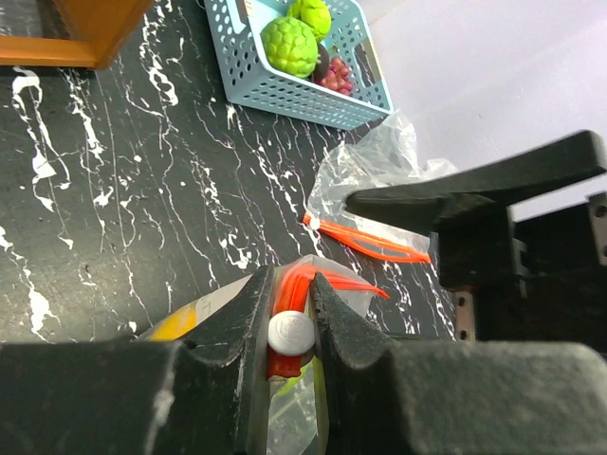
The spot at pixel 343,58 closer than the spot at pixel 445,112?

Yes.

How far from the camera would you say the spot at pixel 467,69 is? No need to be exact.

Its depth is about 749 millimeters.

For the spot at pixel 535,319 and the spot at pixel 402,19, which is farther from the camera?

My answer is the spot at pixel 402,19.

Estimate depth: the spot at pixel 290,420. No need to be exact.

About 389 millimeters from the camera.

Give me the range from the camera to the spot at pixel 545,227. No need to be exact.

The camera is 199 millimeters from the spot at pixel 545,227.

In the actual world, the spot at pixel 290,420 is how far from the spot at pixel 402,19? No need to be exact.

They're about 823 millimeters apart.

